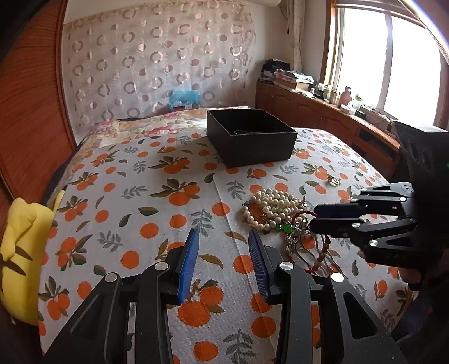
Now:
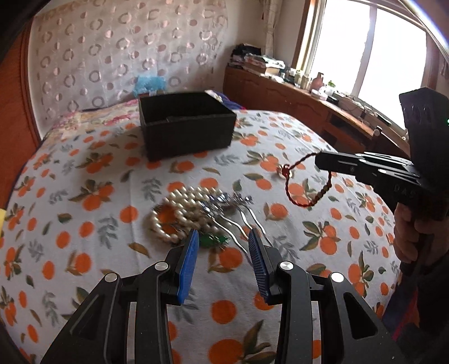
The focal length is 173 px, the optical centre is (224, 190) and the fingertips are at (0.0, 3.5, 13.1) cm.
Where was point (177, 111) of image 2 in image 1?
[245, 126]
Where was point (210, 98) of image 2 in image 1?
[270, 117]
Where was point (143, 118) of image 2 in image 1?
[223, 129]
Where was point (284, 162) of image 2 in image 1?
[332, 173]
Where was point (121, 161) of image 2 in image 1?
[199, 165]
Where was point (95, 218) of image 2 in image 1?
[186, 212]
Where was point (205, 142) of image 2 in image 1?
[272, 154]
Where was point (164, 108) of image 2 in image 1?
[234, 122]
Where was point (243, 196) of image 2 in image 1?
[307, 198]
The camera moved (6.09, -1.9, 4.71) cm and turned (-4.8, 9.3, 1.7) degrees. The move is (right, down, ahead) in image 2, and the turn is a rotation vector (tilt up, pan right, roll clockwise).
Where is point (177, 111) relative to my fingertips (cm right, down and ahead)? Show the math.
Same point in image 1: (245, 126)
Lens distortion: too large to triangulate
Depth: about 28.9 cm
Right of the camera: about -8.7 cm
Down from the camera: about -14.7 cm
From the fingertips = (right, down, depth) - fingertips = (-8.7, -14.7, 28.9) - (0.0, 3.5, 13.1) = (-8.7, -18.2, 15.8) cm
If I closed now, would that point be between the fingertips? no
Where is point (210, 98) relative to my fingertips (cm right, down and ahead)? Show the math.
Same point in image 1: (270, 117)
Lens distortion: too large to triangulate
Depth: about 27.6 cm
Right of the camera: about -2.4 cm
Down from the camera: about -16.4 cm
From the fingertips = (right, down, depth) - fingertips = (-2.4, -16.4, 27.6) - (0.0, 3.5, 13.1) = (-2.4, -19.9, 14.5) cm
If I closed now, would that point be between the fingertips? no
